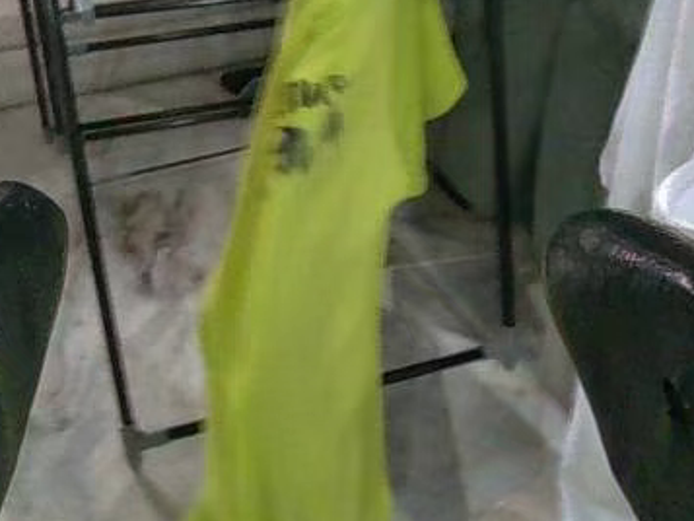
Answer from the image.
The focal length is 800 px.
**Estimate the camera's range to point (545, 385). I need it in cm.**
110.5 centimeters

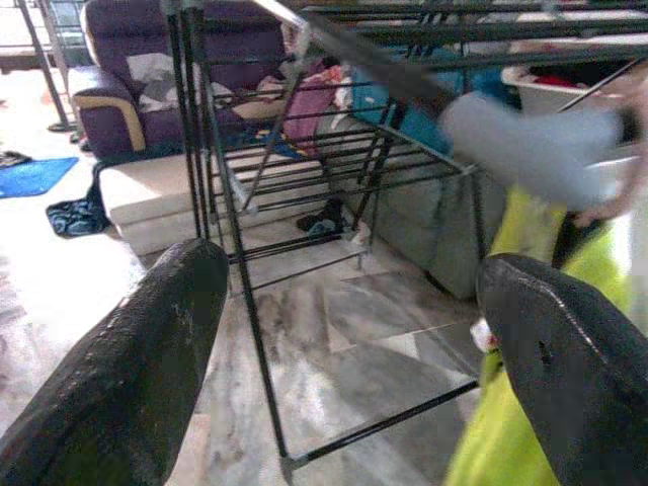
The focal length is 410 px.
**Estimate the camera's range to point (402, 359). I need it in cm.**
107.6 centimeters

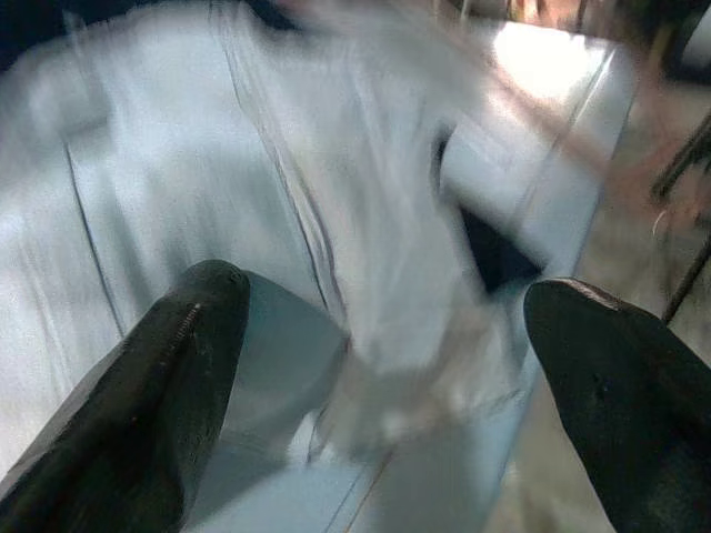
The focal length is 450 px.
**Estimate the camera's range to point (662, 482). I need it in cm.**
6.3 centimeters

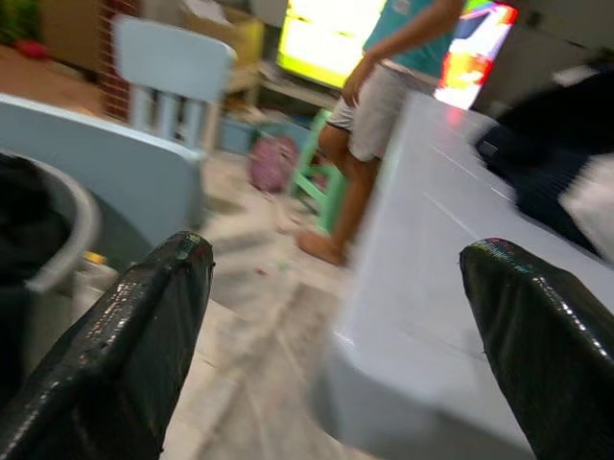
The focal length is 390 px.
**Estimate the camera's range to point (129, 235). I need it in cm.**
52.7 centimeters

